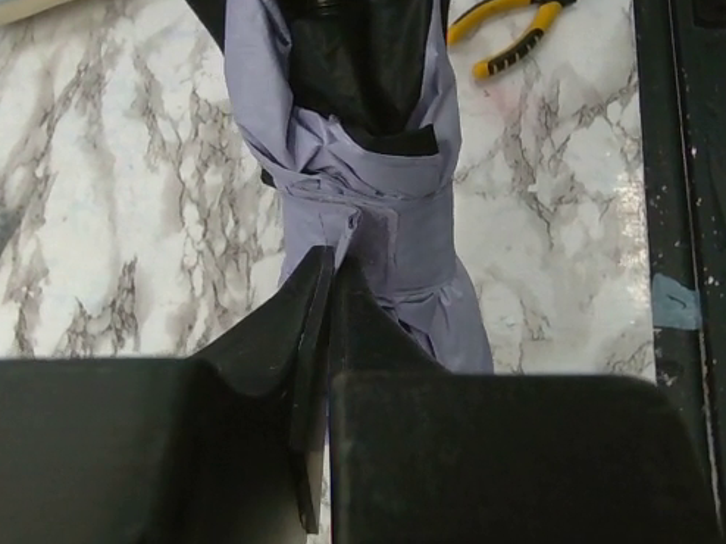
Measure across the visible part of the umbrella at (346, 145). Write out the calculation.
Physical span ≈ 4.8 cm
Endpoints: (257, 157), (459, 130)
Apparent span = √((459 − 257)² + (157 − 130)²) = 204 px
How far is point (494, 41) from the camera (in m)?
0.45
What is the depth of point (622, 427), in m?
0.03
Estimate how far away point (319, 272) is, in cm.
12.4
